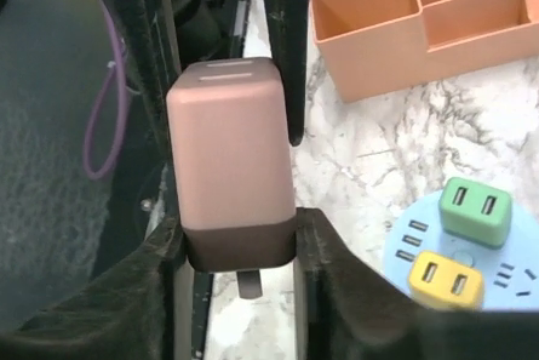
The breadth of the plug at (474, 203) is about 1.7 in.
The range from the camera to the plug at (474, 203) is 12.7 in.
